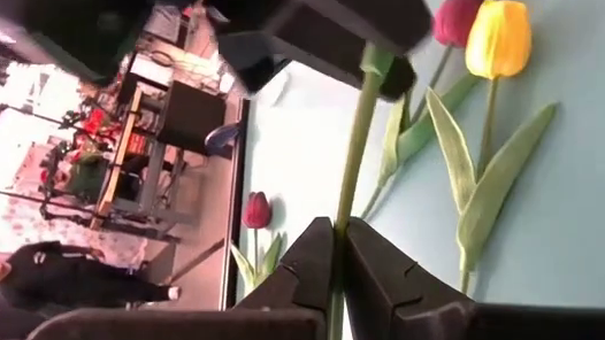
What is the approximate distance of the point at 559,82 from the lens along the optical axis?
20.5 centimetres

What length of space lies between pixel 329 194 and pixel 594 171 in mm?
218

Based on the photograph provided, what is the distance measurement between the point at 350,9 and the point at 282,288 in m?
0.069

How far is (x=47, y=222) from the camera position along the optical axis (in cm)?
360.6

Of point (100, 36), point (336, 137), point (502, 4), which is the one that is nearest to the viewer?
point (100, 36)

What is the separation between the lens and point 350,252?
8.6 centimetres

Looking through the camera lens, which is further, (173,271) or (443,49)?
(173,271)

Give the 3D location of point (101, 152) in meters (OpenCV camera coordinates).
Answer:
(-1.989, -0.177, 3.678)

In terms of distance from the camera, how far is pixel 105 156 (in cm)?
367.4

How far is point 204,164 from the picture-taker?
4009 mm

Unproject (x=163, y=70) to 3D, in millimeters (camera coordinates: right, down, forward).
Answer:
(-1545, -1109, 4147)

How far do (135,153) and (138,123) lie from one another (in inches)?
13.08

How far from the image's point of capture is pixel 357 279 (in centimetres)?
8.1

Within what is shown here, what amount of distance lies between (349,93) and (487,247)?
21.9 cm

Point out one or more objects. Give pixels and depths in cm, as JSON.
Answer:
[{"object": "yellow tulip", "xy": [497, 36], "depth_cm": 21.4}]

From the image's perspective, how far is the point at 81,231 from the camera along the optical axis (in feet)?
12.252

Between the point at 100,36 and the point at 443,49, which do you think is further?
the point at 443,49

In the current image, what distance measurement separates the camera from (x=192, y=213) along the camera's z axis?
152.00 inches
